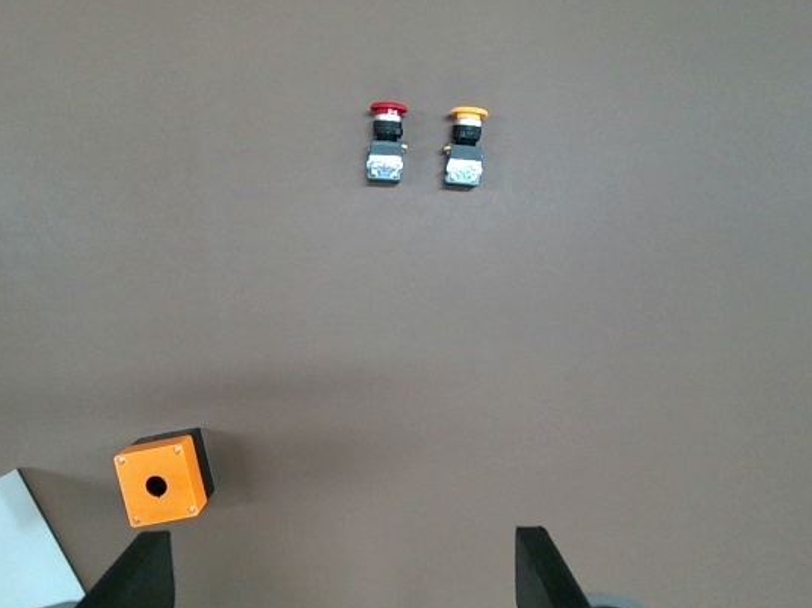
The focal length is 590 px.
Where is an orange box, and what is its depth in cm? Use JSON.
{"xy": [165, 482], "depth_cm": 60.1}
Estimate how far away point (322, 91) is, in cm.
60.9
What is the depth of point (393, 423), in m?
0.650
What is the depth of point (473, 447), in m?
0.654
